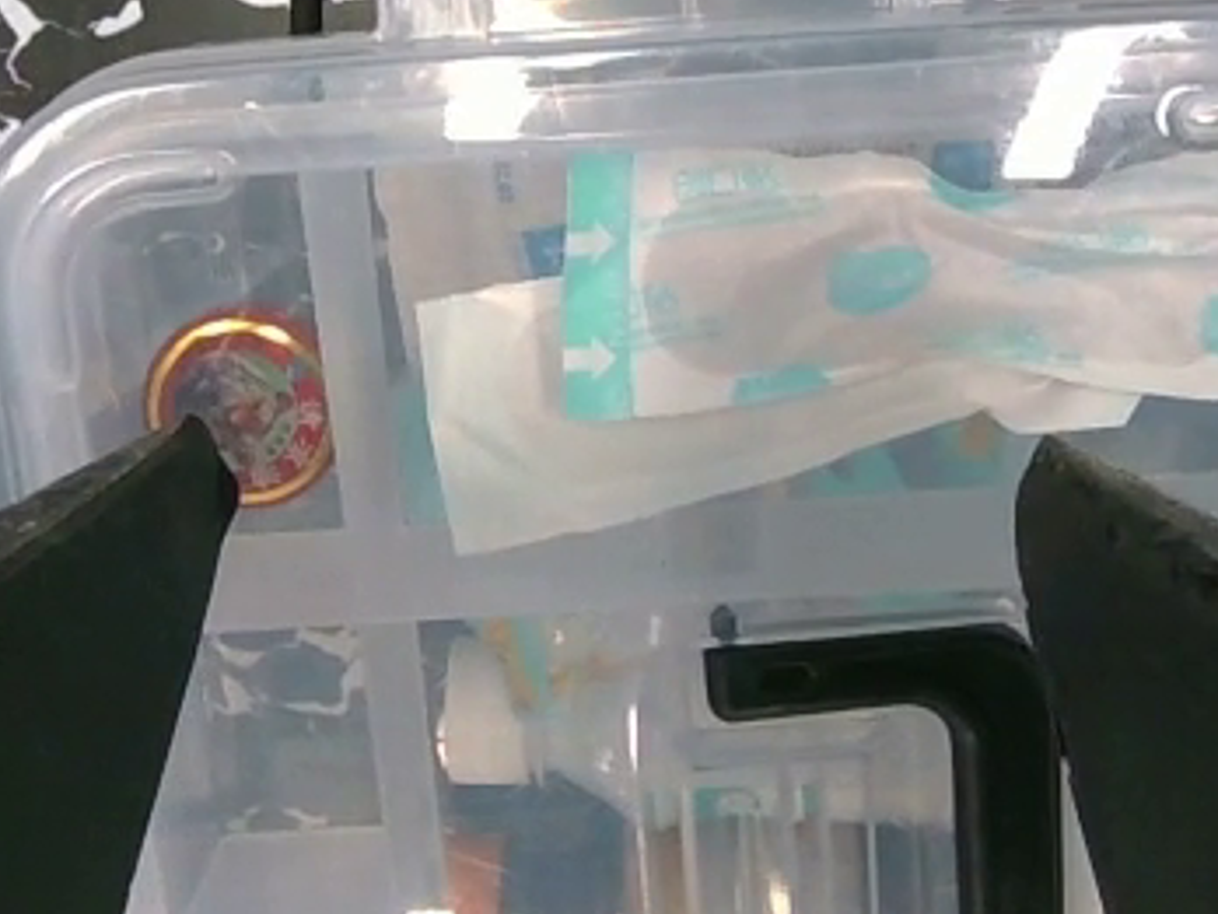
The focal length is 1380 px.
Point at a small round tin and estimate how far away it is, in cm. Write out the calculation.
Pixel: (243, 369)
Edges: (176, 333), (328, 462)
Span in pixels = sqrt((328 - 176)**2 + (462 - 333)**2) = 199 px
True span ~ 2.4 cm
Depth = focal length * true span / span in pixels = 1380 * 2.4 / 199 = 16.6 cm
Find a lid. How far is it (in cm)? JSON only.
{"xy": [694, 253], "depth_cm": 15.9}
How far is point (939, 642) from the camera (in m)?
0.155
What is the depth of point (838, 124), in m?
0.154
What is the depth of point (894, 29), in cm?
14.9
